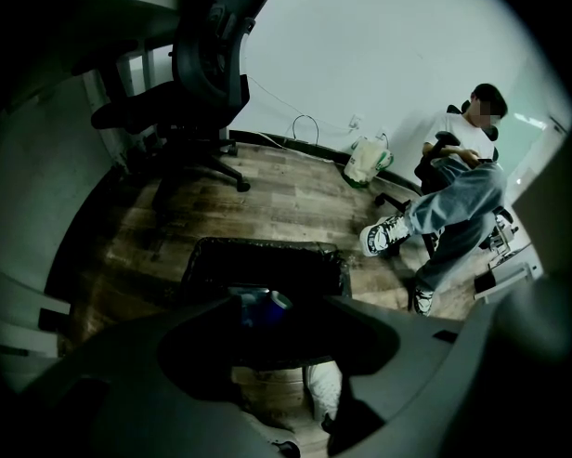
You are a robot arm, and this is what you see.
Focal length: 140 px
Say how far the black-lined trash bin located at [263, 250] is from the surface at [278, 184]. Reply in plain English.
Estimated: 0.603 m.
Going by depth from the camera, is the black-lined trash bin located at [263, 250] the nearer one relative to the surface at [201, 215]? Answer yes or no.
Yes
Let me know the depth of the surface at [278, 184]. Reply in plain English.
Estimated at 0.772 m.
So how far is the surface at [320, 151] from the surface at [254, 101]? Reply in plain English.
0.610 m or so.
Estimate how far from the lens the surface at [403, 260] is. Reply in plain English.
0.712 m or so.
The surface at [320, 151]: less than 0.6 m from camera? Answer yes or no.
No
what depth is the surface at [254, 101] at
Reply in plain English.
Looks like 0.706 m.
